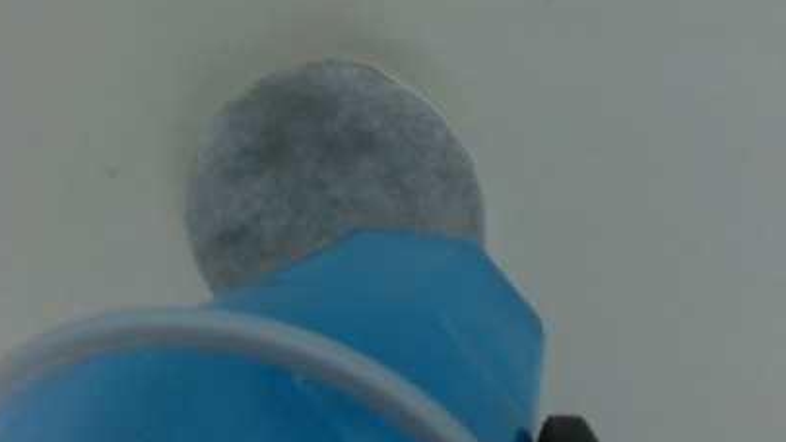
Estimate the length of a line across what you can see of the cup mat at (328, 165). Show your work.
Real size ~ 7.9 cm
Edges: (187, 193), (459, 140)
Size in pixels = sqrt((459 - 187)**2 + (193 - 140)**2) = 277 px
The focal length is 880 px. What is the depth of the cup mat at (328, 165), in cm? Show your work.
Distance from the camera = focal length * real size / size in pixels = 880 * 7.9 / 277 = 25.1 cm
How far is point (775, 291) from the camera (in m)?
0.242
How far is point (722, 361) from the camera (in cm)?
24.7
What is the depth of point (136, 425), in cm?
16.0
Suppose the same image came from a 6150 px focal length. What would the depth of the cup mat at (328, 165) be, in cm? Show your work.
Distance from the camera = focal length * real size / size in pixels = 6150 * 7.9 / 277 = 175.4 cm
